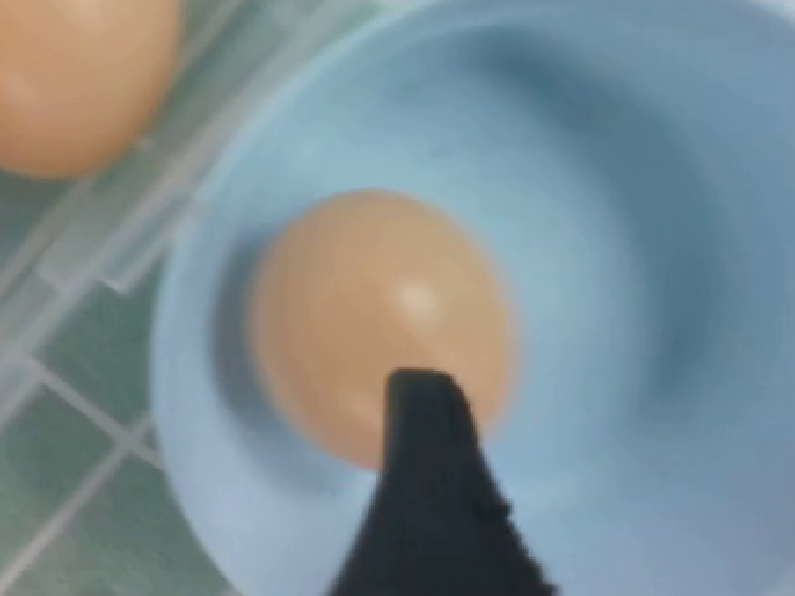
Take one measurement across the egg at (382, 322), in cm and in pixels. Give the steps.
Physical size ≈ 4.4 cm
Opposite edges: (258, 365), (499, 283)
Apparent size = sqrt((499 - 258)^2 + (365 - 283)^2) = 255 px
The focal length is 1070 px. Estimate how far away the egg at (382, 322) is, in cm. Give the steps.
Distance = focal length * physical size / apparent size = 1070 * 4.4 / 255 = 18.5 cm
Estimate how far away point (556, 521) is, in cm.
21.9
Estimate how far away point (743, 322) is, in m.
0.204
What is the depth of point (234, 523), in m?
0.189
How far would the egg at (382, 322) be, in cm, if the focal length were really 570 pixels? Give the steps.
Distance = focal length * physical size / apparent size = 570 * 4.4 / 255 = 9.8 cm
